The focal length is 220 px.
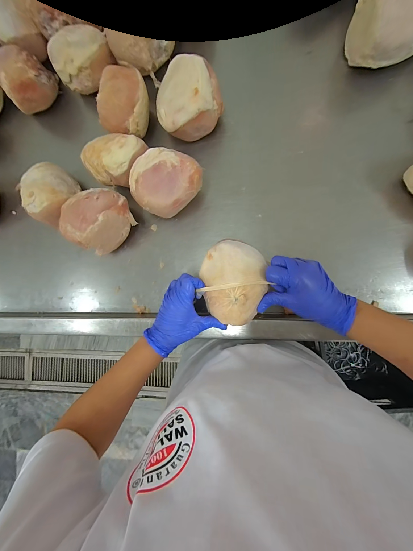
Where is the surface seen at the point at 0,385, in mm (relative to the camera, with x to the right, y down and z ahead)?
(-1435, 770, 1543)

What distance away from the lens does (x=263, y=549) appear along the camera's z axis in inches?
5.23

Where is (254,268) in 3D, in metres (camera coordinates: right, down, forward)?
(0.071, -0.011, 0.330)

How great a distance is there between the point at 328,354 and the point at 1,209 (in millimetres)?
1288

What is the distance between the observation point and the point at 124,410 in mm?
349

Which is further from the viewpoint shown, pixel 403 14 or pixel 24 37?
pixel 24 37

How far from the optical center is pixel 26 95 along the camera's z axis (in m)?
0.479

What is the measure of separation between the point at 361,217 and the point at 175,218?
369 millimetres

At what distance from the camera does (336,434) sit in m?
0.194

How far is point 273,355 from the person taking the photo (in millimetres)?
346

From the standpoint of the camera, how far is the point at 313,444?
0.186 metres

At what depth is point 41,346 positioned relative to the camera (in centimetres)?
148.2

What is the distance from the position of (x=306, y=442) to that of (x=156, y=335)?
0.826 ft

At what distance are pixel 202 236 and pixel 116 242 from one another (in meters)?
0.179

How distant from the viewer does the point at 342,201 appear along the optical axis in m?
0.441

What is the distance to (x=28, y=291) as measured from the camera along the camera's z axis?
53.8 cm

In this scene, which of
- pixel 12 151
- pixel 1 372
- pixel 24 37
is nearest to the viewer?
pixel 24 37

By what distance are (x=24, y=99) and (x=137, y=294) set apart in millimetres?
493

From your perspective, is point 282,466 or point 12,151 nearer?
point 282,466

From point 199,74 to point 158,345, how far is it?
469 millimetres

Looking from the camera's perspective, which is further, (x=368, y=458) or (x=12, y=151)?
(x=12, y=151)

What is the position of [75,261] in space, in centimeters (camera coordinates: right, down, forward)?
(-29.4, -3.0, 49.5)

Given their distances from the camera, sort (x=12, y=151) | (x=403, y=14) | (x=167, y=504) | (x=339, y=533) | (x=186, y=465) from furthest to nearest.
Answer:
(x=12, y=151), (x=403, y=14), (x=186, y=465), (x=167, y=504), (x=339, y=533)
